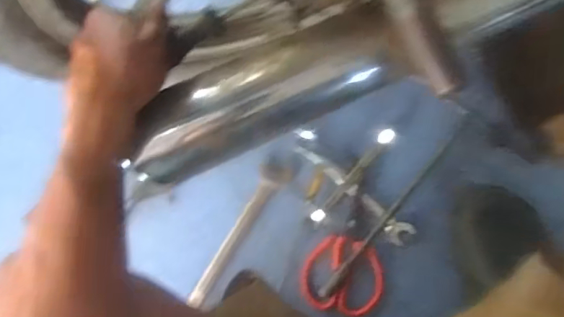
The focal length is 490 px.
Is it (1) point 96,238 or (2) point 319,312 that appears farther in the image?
(2) point 319,312

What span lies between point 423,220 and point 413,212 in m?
0.015

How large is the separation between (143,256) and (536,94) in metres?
0.574

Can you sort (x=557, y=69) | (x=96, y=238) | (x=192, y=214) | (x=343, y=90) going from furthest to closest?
(x=192, y=214) → (x=557, y=69) → (x=343, y=90) → (x=96, y=238)

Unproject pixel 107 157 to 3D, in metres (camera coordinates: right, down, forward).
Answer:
(-0.116, -0.001, 0.324)

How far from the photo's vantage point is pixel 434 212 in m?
0.638

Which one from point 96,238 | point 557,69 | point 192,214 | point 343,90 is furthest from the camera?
point 192,214

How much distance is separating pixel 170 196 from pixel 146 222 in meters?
0.050

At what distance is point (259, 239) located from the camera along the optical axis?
0.668 metres

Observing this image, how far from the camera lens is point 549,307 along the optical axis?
40.2cm

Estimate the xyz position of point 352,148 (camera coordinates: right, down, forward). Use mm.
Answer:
(95, -14, 662)

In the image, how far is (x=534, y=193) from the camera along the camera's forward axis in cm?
63.7

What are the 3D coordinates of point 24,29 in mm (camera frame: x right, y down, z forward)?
(-192, -96, 365)

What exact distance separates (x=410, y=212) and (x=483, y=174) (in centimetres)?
11.3

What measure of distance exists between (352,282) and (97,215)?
412mm

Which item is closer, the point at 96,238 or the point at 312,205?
the point at 96,238

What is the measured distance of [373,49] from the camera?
0.413 metres

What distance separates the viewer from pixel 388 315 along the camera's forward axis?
0.646 meters

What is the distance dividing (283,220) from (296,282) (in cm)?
8.5

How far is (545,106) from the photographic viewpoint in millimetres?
629

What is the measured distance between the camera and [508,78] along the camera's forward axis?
25.01 inches

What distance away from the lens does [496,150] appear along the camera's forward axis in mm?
658
